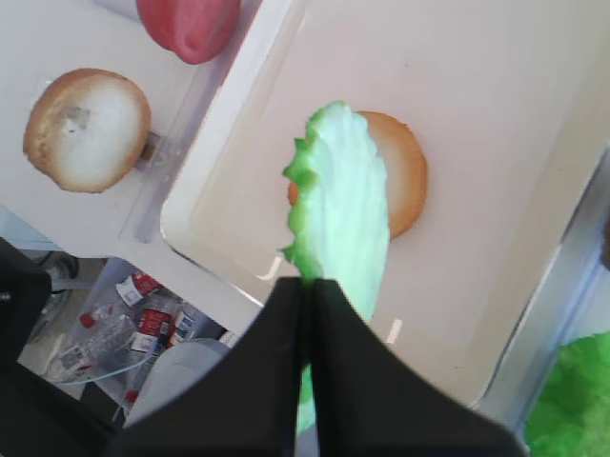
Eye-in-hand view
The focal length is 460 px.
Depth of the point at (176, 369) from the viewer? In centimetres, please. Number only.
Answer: 66.7
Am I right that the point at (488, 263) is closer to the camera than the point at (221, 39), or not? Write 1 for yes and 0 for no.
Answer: 1
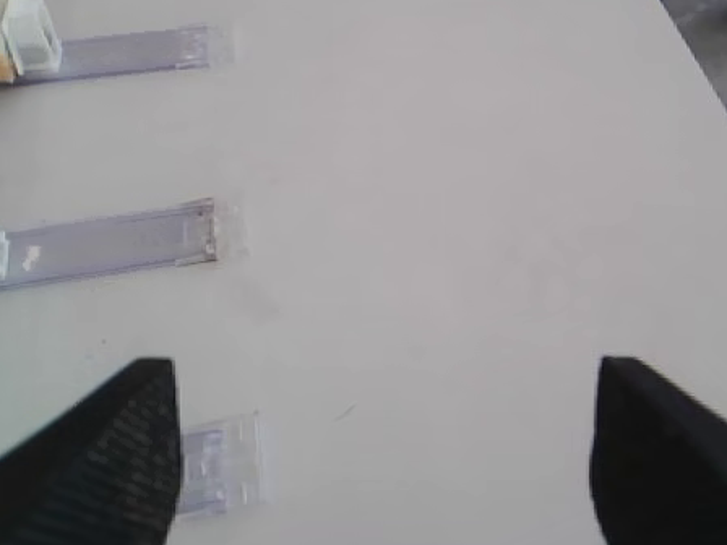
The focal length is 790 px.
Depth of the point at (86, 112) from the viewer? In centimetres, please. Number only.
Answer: 46.4
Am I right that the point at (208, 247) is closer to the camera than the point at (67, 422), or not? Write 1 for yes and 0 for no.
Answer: 0
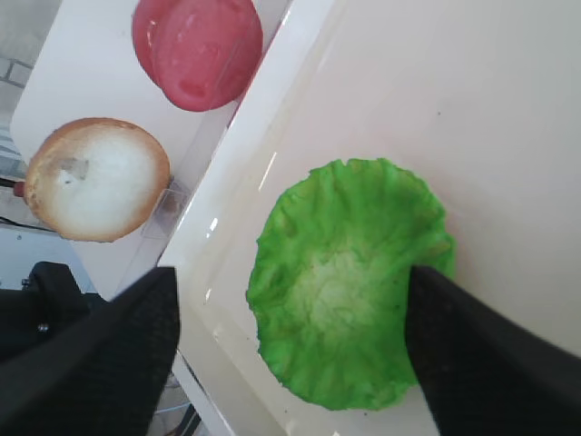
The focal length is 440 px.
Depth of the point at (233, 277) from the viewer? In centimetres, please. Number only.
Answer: 29.6
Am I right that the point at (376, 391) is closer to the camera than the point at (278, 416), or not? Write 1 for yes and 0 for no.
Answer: 1
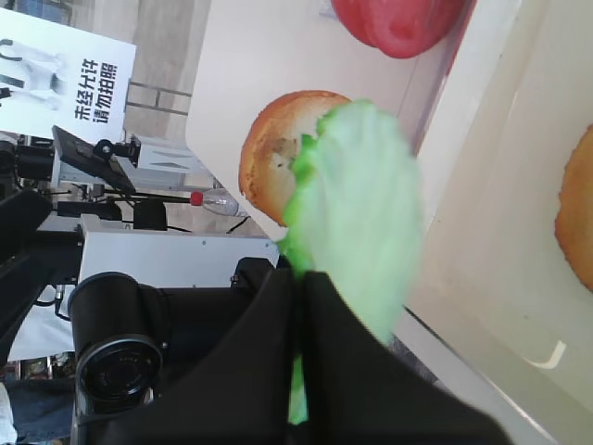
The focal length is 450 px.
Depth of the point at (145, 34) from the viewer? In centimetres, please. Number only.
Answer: 378.2
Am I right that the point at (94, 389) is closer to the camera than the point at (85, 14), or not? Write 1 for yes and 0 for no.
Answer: 1
